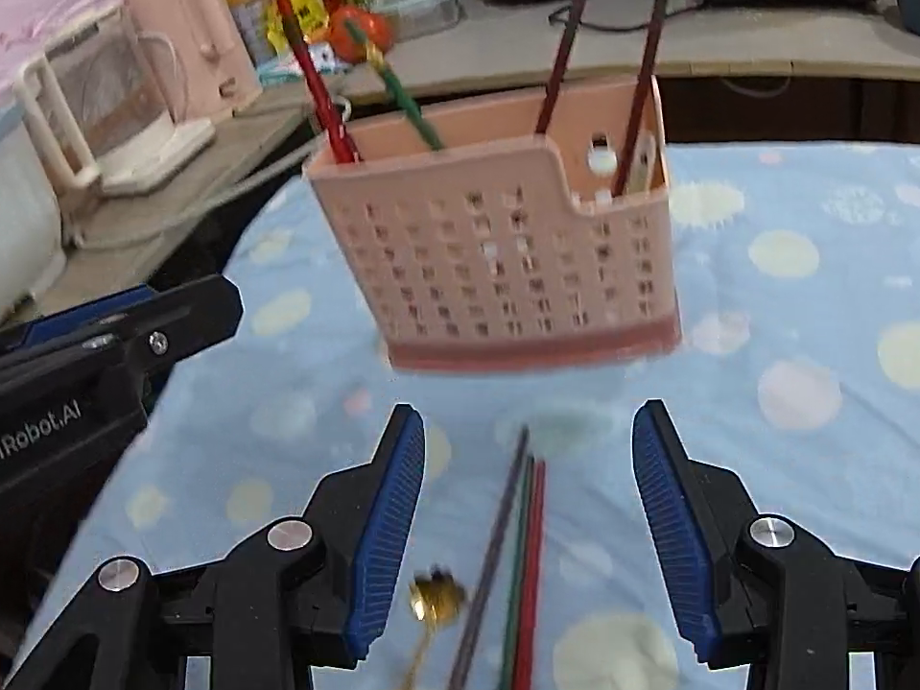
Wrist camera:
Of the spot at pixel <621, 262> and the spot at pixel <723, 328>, the spot at pixel <621, 262> is higher.
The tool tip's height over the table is 151 millimeters.
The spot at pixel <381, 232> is 101 millimeters above the table.
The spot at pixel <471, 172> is 133 millimeters above the table.
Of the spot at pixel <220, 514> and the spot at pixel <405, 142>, the spot at pixel <220, 514> is lower.
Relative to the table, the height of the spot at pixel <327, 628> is 191 millimeters.
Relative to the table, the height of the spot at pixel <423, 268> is 78 millimeters.
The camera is 259 millimeters above the table.
